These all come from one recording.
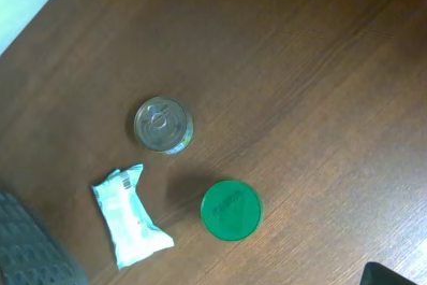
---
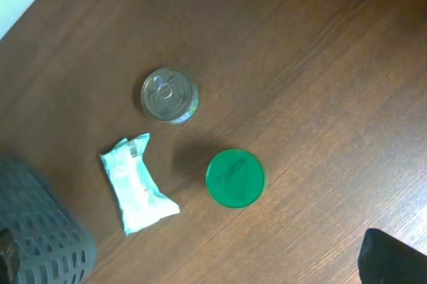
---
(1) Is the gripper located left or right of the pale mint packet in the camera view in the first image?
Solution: right
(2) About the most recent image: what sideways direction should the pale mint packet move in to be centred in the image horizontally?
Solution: right
